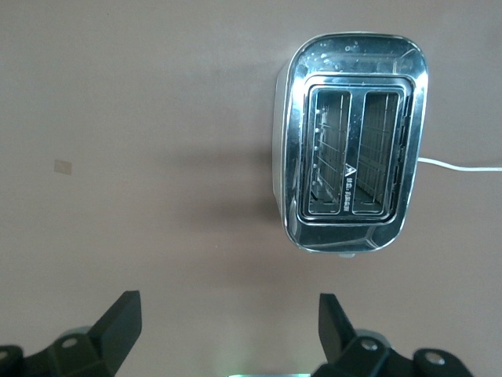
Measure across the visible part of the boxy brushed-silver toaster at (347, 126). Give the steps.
Physical size ≈ 24.6 cm
Edge pixels: (335, 252), (357, 32)
Apparent size = sqrt((357 - 335)^2 + (252 - 32)^2) = 221 px
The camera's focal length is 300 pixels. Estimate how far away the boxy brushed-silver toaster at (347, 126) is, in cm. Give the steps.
Depth = focal length * physical size / apparent size = 300 * 24.6 / 221 = 33.4 cm
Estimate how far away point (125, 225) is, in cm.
55.7
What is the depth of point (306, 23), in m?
0.468
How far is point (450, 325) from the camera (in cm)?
62.4
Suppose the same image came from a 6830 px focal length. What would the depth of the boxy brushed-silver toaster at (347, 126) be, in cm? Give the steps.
Depth = focal length * physical size / apparent size = 6830 * 24.6 / 221 = 760.3 cm
